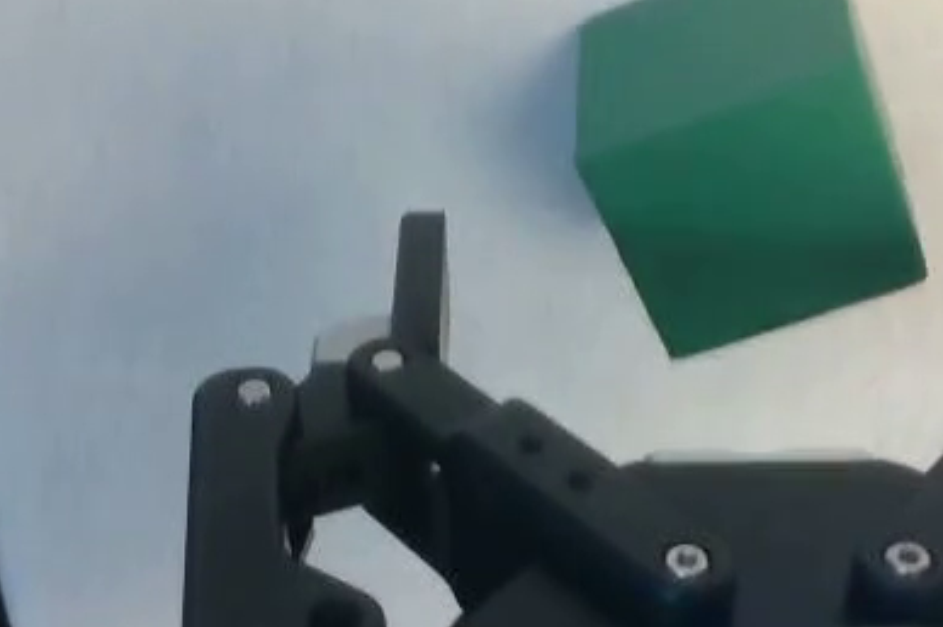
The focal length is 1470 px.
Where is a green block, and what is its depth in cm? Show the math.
Pixel: (732, 151)
Edges: (592, 192), (877, 102)
Apparent span = √((877 − 592)² + (192 − 102)²) = 299 px
Real span ≈ 4.9 cm
Depth = focal length × real span / apparent span = 1470 × 4.9 / 299 = 24.1 cm
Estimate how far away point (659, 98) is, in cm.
25.7
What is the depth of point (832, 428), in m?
0.356
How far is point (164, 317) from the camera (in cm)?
34.8
